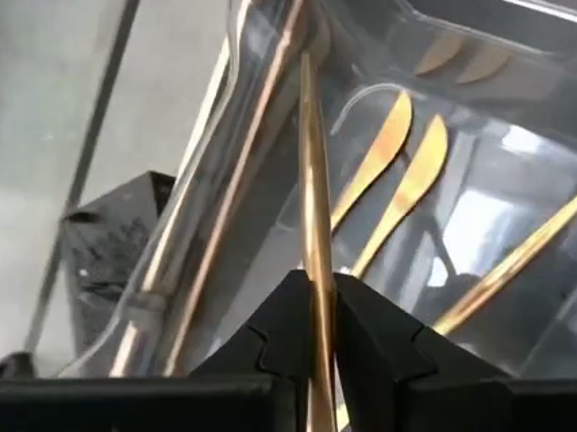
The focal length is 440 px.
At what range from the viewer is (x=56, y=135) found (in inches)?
70.22

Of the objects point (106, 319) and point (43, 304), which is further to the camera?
point (43, 304)

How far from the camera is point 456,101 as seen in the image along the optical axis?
0.229m

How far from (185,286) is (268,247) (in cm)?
6.4

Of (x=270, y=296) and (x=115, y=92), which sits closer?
(x=270, y=296)

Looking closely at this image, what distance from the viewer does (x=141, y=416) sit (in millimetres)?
36

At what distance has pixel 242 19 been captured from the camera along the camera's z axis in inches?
10.94

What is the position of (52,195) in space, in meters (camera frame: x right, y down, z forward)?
(-0.965, -0.085, 1.757)

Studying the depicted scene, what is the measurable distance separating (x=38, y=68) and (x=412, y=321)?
223.9 cm

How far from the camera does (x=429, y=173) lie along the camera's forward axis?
22.9 centimetres

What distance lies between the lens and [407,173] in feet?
0.770

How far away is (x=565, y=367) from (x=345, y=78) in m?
0.185

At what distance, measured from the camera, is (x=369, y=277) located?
239 millimetres

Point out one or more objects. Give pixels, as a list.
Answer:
- slim gold knife (307, 170)

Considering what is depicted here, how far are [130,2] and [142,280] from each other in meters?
1.674

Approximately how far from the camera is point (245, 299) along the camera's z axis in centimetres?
27.4

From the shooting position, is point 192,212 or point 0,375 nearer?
point 192,212

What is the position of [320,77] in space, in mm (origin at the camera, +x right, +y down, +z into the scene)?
(20, -84, 267)
